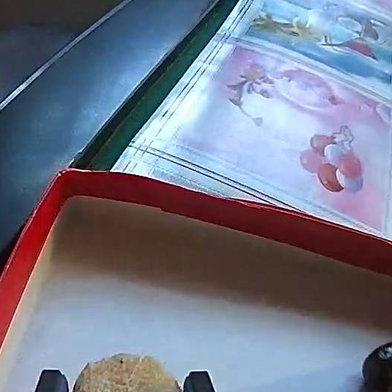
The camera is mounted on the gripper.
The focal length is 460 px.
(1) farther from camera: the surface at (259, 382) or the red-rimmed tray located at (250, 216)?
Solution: The red-rimmed tray located at (250, 216) is further away.
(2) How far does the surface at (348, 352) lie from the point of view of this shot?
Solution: Approximately 17.5cm.
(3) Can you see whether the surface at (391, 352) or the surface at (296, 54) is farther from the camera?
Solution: The farther one is the surface at (296, 54).
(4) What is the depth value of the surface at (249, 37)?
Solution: 33.6cm or so.
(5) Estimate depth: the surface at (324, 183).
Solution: That's 24.3cm.
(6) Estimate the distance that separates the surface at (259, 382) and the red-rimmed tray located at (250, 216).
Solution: ~6.5cm
